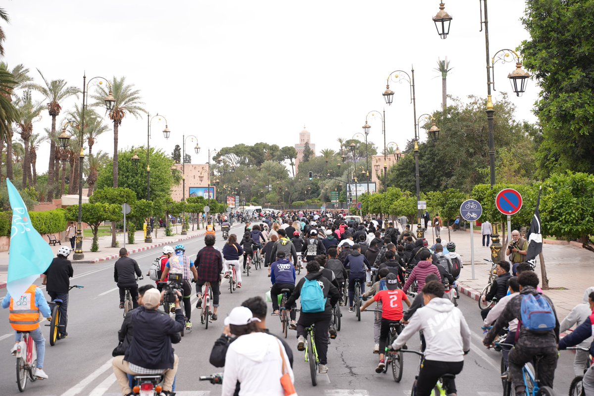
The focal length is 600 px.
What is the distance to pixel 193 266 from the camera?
38.3ft

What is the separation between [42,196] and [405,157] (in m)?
41.3

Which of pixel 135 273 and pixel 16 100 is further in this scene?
pixel 16 100

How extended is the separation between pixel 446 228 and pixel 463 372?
51.5 metres

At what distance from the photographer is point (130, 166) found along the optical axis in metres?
67.7

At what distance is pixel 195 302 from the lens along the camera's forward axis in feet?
50.8

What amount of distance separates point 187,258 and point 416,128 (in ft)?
64.3

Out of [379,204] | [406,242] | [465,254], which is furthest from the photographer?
[379,204]

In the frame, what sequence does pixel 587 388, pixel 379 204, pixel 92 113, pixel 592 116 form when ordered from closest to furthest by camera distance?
pixel 587 388, pixel 592 116, pixel 379 204, pixel 92 113

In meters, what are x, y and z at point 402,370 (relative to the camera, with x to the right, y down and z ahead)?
(1.50, 2.45, 8.46)

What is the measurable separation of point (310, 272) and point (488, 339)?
106 inches

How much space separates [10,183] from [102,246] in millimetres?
36066

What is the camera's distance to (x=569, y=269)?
75.5 ft

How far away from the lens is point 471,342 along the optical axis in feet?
36.3

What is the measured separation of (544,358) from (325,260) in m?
5.66

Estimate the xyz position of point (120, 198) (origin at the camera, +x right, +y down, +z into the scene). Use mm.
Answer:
(-11519, 65, 38906)

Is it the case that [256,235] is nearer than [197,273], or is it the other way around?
[197,273]

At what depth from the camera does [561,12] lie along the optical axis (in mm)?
24453

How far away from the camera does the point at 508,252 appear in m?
15.7

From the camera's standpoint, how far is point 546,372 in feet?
19.6

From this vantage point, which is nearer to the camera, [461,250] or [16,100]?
[461,250]

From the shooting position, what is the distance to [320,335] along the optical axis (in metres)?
8.26

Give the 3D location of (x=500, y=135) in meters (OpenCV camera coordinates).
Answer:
(17.02, -5.25, 49.81)
